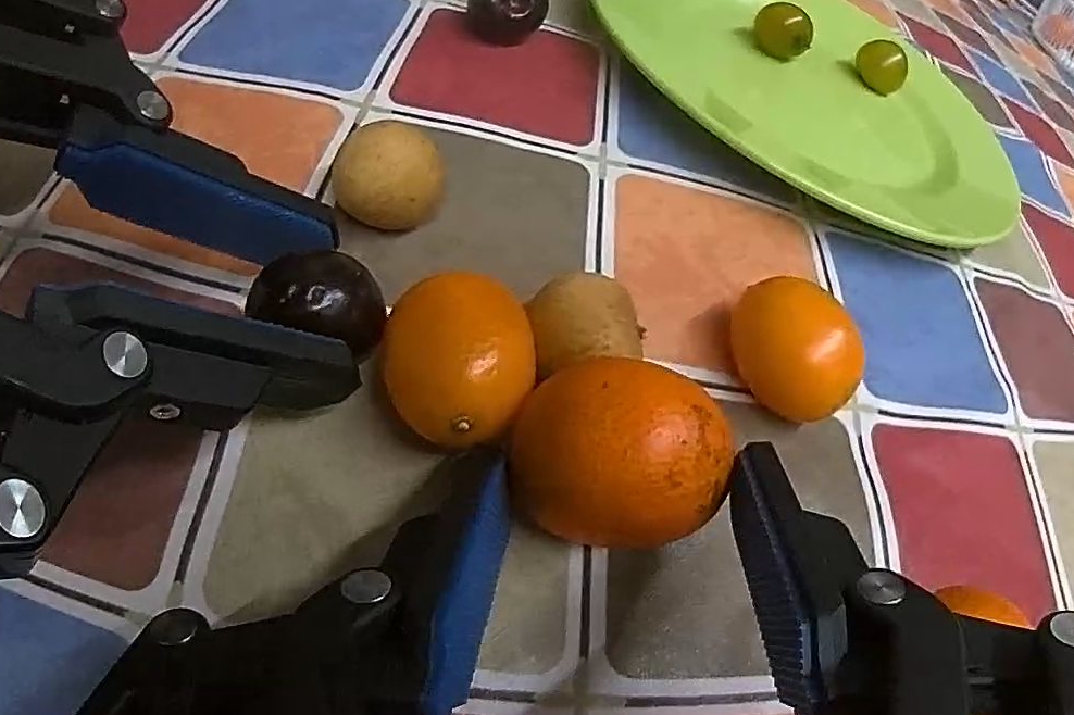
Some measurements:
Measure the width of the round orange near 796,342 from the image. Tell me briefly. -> Looks like 3.1 centimeters.
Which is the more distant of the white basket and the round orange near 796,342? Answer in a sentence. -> The white basket is farther.
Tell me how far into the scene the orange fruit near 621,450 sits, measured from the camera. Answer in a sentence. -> The orange fruit near 621,450 sits about 10.5 centimeters away.
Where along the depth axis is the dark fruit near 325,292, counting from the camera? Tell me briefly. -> Roughly 11.6 centimeters.
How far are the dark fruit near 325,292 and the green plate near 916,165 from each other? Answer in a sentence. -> The distance is about 25.5 centimeters.
